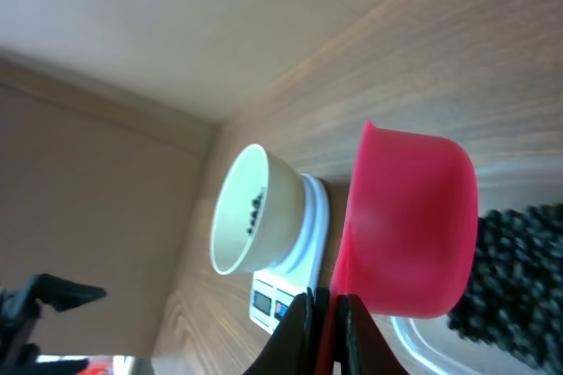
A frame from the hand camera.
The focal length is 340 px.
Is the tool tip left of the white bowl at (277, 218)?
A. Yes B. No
B
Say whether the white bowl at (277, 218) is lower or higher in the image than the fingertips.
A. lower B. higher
B
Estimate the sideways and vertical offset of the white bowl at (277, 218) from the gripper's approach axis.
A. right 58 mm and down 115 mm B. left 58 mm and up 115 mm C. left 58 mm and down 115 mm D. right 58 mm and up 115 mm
C
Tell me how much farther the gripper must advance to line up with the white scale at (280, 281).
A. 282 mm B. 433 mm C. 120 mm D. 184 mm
A
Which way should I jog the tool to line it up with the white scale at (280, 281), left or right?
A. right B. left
B
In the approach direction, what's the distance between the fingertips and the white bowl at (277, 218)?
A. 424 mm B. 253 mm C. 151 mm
B
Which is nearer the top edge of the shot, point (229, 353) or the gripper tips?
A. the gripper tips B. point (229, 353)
A
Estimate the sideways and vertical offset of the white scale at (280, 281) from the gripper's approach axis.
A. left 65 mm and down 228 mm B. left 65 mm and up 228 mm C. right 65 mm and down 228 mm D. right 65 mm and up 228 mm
A
